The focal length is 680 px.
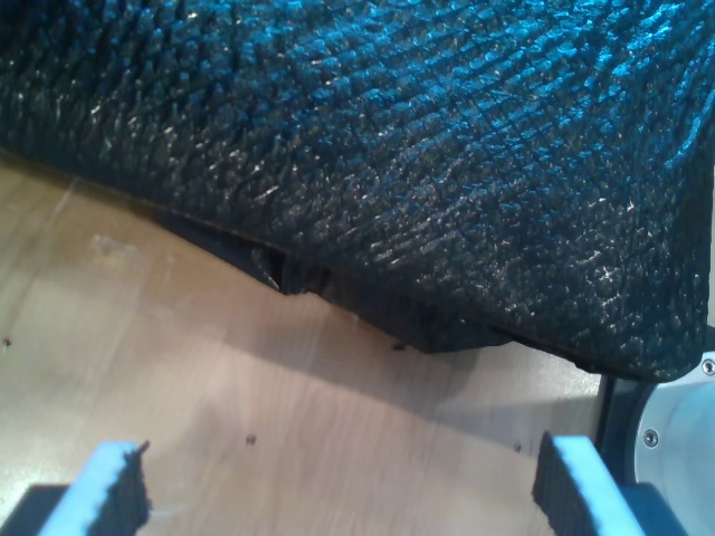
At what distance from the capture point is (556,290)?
25.6 centimetres

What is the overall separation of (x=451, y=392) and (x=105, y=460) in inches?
9.42

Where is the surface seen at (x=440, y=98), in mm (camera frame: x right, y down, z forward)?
(31, -67, 263)

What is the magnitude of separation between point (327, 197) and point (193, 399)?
122 millimetres

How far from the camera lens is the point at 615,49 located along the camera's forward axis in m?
0.300

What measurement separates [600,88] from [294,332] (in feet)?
0.567

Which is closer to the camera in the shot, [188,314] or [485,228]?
[485,228]

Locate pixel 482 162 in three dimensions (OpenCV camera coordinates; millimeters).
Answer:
(47, -42, 259)

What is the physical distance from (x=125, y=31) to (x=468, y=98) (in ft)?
0.419

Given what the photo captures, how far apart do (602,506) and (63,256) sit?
0.878ft

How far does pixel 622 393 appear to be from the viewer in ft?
1.165

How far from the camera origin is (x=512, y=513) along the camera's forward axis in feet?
1.095

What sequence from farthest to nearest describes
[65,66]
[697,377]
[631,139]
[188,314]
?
[697,377], [188,314], [631,139], [65,66]

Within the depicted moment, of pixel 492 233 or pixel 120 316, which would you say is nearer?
pixel 492 233

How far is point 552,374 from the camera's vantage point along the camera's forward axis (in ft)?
1.161

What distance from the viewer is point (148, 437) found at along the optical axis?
0.299 metres

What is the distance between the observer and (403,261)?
248 millimetres

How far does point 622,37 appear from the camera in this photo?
30.6 centimetres

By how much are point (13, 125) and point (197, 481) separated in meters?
0.163

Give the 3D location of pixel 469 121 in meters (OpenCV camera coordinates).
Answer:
(0.043, -0.059, 0.263)

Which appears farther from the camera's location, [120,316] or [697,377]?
[697,377]

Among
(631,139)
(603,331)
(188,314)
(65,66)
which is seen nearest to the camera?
(65,66)

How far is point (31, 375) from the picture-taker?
29.2cm
